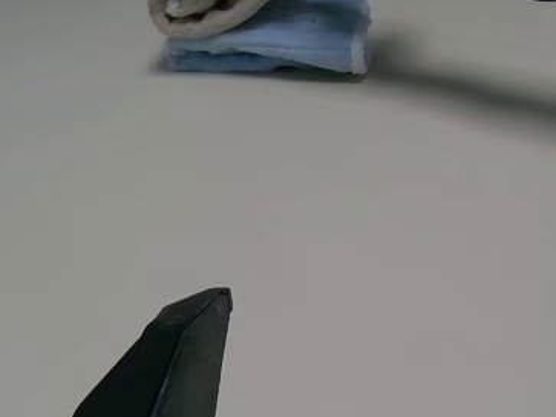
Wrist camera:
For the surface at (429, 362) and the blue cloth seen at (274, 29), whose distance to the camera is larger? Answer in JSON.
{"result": "blue cloth seen at (274, 29)"}
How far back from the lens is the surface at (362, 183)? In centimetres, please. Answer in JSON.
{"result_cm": 36.1}
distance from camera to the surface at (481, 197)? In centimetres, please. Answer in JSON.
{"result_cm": 33.8}
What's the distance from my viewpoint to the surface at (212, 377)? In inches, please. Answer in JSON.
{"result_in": 4.3}
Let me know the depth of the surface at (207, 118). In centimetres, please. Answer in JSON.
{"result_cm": 46.3}
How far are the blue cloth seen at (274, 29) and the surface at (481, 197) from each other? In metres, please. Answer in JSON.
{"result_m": 0.261}
